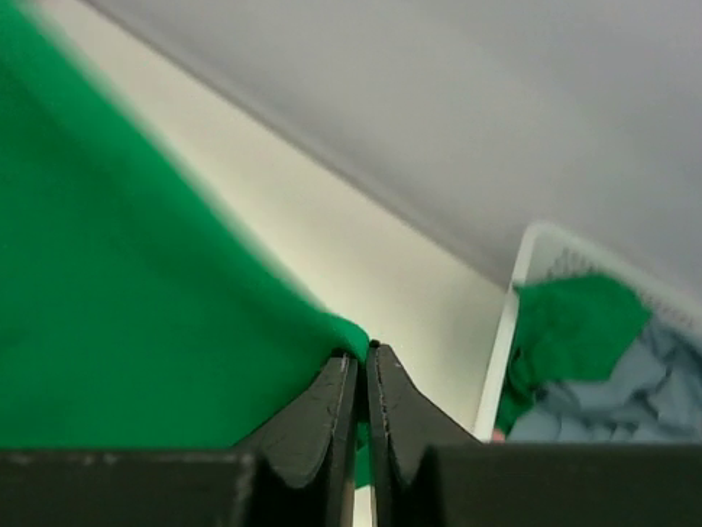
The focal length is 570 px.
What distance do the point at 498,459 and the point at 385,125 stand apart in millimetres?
628

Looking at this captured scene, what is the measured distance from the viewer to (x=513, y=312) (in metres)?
0.483

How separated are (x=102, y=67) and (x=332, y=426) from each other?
2.223ft

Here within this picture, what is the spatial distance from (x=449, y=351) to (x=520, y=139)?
0.741ft

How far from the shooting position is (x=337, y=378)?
0.374ft

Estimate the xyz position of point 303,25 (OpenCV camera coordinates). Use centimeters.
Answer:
(-5.2, -25.8, 62.3)

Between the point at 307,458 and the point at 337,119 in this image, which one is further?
the point at 337,119

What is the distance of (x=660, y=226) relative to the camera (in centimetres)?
55.8

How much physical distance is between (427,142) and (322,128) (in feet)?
0.442

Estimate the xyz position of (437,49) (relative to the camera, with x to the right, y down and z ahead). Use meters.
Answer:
(0.086, -0.212, 0.568)

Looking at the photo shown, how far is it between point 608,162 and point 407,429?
21.02 inches

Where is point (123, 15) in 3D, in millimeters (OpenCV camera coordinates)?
(-286, -313, 724)

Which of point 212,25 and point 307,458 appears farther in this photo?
point 212,25

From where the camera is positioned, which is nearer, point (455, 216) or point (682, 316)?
point (682, 316)

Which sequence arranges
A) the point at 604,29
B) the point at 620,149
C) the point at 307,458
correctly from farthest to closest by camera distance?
1. the point at 620,149
2. the point at 604,29
3. the point at 307,458

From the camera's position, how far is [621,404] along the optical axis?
18.24 inches

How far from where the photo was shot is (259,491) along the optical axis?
0.134ft

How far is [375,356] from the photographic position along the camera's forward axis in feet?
0.414

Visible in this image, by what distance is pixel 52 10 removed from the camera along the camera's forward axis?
2.247 feet

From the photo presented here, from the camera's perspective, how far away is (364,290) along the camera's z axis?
58.2 centimetres

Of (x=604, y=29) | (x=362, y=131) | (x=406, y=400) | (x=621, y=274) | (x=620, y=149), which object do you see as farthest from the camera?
(x=362, y=131)

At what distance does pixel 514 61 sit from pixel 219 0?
34.5 cm

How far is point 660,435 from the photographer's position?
1.489 ft
